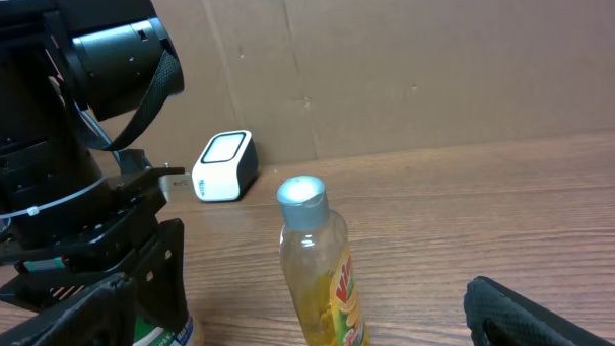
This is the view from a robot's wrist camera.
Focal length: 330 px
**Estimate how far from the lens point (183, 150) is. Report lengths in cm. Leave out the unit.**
73.3

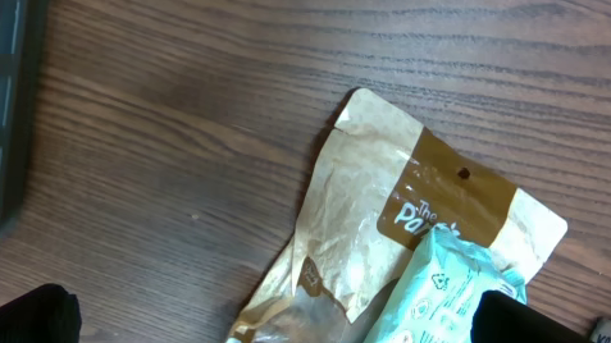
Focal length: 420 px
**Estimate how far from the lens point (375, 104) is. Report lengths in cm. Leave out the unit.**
23.3

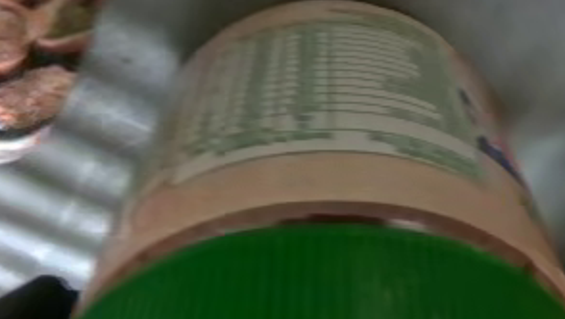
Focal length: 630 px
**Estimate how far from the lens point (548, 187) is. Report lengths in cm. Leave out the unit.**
13.5

